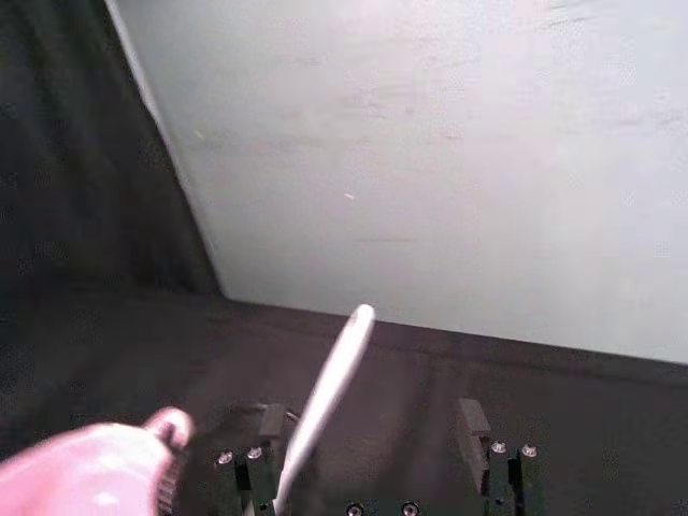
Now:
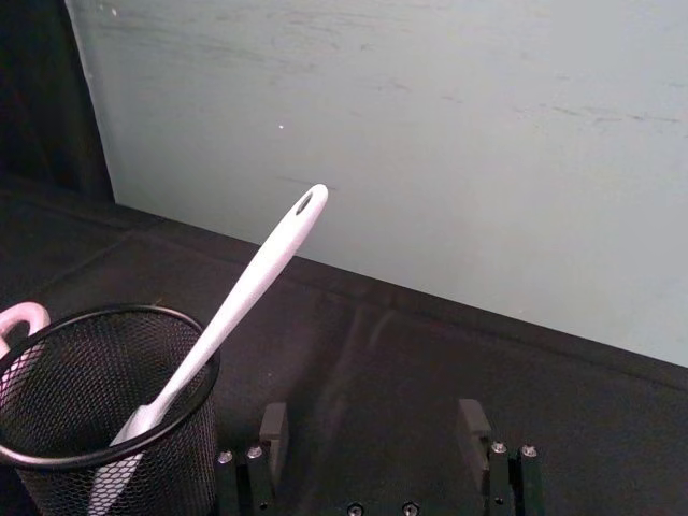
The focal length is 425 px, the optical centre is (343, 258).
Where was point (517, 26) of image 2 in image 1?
[551, 58]
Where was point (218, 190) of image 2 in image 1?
[306, 260]
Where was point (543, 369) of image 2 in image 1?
[638, 405]
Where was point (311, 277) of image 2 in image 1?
[393, 341]
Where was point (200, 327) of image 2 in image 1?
[296, 416]
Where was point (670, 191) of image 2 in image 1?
out of view
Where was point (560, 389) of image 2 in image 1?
[661, 426]
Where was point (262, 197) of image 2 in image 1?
[345, 259]
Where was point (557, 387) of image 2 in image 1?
[656, 424]
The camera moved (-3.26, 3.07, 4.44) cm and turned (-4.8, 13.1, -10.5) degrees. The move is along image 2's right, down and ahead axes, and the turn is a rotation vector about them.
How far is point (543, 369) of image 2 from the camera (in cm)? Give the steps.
In image 1: (638, 405)
Lens distortion: small
With the camera's turn undone = (638, 405) rotated by (4.8, -13.1, 10.5) degrees = (484, 389)
Shift in x = 484 - 543 = -59 px
Pixels from centre = 484 - 343 = 141 px
Depth = (focal length × move right - pixels from centre × move ahead) / shift = (425 × (-3.26) - 141 × 4.44) / (-59) = (-1385.5 - 626.04) / (-59) = -2011.54 / (-59) = 34.1 cm
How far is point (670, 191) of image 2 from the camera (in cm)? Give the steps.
In image 1: out of view, so can't triangulate
Depth by eye ≈ 58.3 cm
